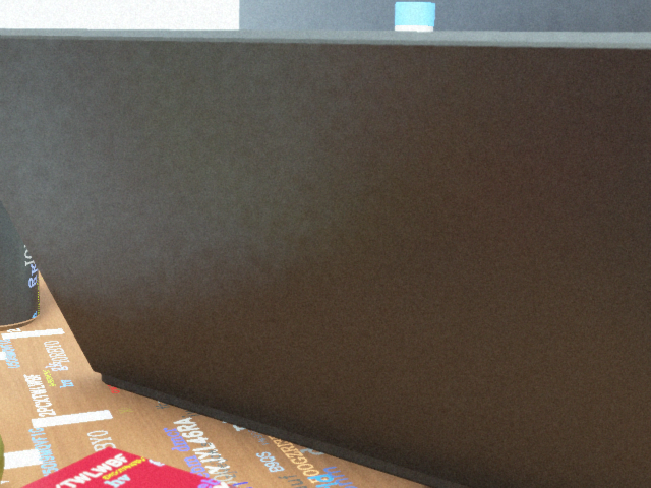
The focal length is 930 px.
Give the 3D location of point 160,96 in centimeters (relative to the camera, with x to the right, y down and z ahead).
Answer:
(-6.2, -5.6, 35.2)

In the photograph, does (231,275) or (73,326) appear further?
(73,326)

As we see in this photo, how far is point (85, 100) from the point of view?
0.379 m

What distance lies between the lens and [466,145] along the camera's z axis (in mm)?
288

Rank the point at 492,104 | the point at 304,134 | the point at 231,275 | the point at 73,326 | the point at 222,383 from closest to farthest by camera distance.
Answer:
the point at 492,104 → the point at 304,134 → the point at 231,275 → the point at 222,383 → the point at 73,326

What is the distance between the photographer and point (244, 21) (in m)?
2.173

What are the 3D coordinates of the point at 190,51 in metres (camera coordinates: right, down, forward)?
(-0.047, -0.068, 0.328)

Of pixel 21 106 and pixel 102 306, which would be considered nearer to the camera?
pixel 21 106

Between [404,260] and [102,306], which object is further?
[102,306]

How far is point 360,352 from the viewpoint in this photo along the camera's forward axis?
38.5cm

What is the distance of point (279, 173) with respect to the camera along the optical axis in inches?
13.50

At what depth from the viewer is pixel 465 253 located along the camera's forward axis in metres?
0.317

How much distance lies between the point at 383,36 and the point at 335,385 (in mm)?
179

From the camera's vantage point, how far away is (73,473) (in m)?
0.293

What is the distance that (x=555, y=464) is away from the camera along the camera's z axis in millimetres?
361

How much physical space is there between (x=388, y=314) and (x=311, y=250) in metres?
0.038

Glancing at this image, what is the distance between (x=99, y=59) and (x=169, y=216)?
0.243ft

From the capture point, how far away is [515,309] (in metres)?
0.321

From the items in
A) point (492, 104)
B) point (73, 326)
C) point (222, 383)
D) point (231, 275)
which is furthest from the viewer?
point (73, 326)

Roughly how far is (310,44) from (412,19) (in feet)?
1.359

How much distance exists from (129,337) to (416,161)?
238 mm

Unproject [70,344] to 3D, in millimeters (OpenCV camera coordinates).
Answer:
(-166, 65, 609)

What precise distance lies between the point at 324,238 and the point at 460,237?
0.195 ft
